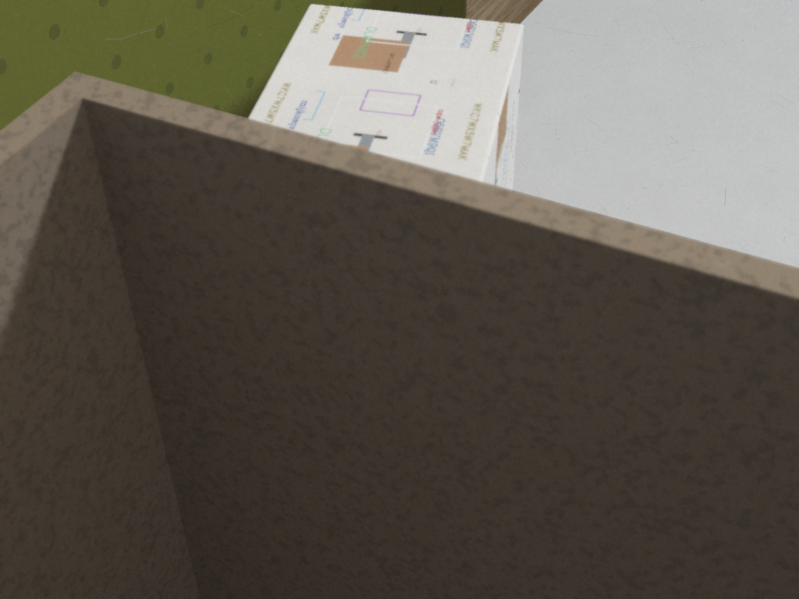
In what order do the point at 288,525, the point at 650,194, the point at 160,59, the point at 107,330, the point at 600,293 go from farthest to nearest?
the point at 160,59 > the point at 650,194 > the point at 288,525 > the point at 107,330 > the point at 600,293

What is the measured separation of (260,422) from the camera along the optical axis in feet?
0.965

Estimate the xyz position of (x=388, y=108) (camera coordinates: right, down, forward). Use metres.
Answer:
(-0.003, -0.049, 0.295)

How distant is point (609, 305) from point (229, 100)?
78.7cm

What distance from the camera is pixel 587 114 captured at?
0.628 metres

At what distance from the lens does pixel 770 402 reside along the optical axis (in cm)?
21.4

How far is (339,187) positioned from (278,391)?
7.2 cm

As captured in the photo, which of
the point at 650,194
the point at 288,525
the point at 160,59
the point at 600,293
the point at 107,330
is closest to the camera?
the point at 600,293

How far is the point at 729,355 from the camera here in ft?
0.694

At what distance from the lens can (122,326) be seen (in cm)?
28.6

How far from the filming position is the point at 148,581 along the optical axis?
339mm

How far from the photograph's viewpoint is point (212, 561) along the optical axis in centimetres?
35.5

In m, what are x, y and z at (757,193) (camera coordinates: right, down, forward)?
(0.178, -0.053, 0.575)

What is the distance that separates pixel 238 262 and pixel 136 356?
5.5 cm

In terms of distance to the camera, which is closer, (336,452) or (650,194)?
(336,452)

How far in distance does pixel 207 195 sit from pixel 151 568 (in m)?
0.139

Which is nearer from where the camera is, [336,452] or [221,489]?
[336,452]

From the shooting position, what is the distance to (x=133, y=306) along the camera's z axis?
286 mm

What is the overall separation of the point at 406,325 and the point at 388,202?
0.032 m

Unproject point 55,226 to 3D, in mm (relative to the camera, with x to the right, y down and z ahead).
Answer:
(-74, -16, 249)

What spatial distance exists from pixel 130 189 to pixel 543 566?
5.20 inches

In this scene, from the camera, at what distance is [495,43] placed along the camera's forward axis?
0.318m

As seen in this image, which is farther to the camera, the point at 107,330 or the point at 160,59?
the point at 160,59
